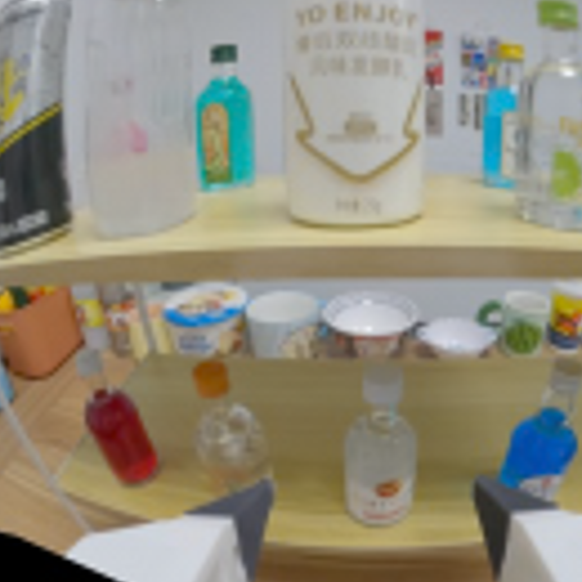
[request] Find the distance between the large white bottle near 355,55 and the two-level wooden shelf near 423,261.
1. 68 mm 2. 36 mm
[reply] 1
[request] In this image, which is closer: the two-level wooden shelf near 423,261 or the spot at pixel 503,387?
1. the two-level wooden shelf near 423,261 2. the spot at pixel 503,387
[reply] 1
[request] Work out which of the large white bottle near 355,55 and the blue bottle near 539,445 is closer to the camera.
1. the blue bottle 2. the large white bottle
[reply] 2
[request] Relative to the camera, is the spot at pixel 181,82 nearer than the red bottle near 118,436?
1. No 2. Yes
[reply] 2
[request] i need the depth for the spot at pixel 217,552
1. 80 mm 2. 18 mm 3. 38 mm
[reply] 1
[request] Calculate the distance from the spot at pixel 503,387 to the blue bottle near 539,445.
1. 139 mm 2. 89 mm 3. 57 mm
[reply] 1
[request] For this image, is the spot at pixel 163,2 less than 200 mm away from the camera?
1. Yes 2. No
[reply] 1
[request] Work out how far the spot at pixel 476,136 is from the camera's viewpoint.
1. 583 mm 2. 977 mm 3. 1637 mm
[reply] 3
